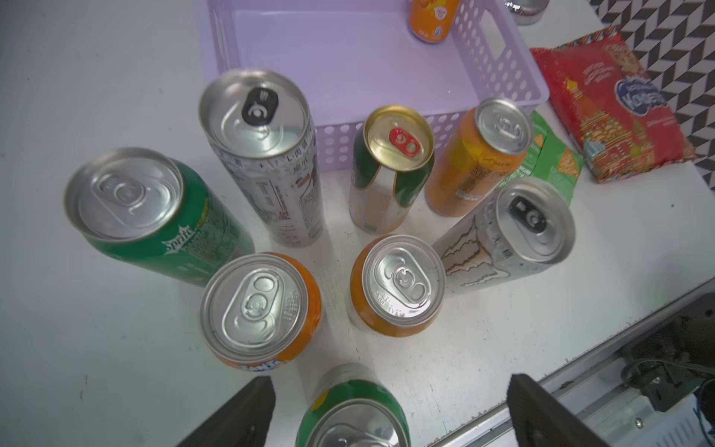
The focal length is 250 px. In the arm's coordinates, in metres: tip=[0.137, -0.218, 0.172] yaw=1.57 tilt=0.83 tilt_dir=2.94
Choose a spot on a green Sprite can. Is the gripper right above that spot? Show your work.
Green Sprite can: pixel (127, 205)
Going straight down, the gripper lands at: (342, 352)
Error right in the image: about -0.129 m
Error up in the image: about 0.077 m
Image right, in the arm's axes = (cos(yaw), sin(yaw)) = (cos(1.57), sin(1.57)) = (0.001, 1.000)
Image up, in the arm's axes = (-sin(yaw), cos(yaw)) = (-1.000, 0.001)
Move = error right * image right + error up * image up = -0.129 * (0.001, 1.000) + 0.077 * (-1.000, 0.001) = (-0.077, -0.129) m
New position = tip + move = (0.137, -0.218) + (-0.077, -0.129) = (0.060, -0.347) m
Distance to move = sqrt((-0.077)^2 + (-0.129)^2) = 0.150 m
Lined up (within 0.02 m)? 0.150 >= 0.02, so no
